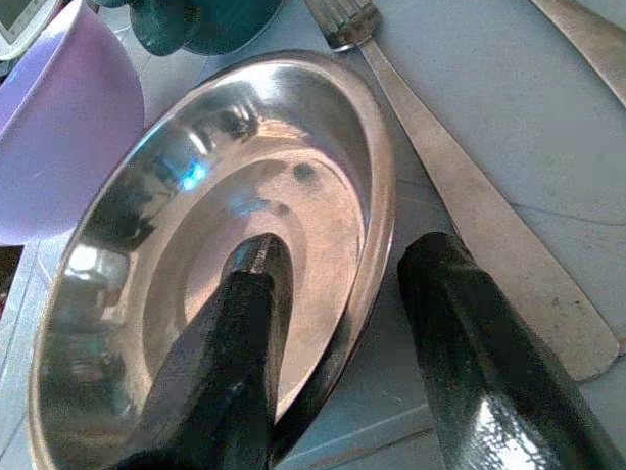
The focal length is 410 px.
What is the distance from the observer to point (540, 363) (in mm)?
65

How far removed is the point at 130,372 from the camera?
158 millimetres

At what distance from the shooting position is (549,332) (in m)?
0.077

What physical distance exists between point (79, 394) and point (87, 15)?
0.164m

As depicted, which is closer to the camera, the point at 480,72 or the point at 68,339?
the point at 480,72

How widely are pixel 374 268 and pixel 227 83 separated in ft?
0.351

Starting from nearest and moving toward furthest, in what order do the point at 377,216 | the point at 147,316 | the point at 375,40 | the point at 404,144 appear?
the point at 377,216 < the point at 404,144 < the point at 375,40 < the point at 147,316

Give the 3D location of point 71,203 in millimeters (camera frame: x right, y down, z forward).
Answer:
(-107, -14, 185)

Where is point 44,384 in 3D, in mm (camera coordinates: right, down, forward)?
(-97, 54, 150)

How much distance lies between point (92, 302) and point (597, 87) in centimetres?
18.5

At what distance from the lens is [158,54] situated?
178mm

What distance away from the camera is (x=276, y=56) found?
0.142 metres

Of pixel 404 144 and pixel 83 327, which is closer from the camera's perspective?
pixel 404 144

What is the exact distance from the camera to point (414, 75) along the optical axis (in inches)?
4.92

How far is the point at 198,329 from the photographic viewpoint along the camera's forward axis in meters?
0.067

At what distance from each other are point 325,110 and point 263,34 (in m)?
0.084

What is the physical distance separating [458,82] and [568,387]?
0.276ft

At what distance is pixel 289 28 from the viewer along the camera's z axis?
17.9 centimetres

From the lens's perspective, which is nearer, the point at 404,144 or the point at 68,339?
the point at 404,144

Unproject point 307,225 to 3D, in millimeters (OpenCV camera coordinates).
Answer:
(-2, -3, 137)

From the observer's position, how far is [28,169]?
166 millimetres

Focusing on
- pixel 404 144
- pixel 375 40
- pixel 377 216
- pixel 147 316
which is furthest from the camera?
pixel 147 316
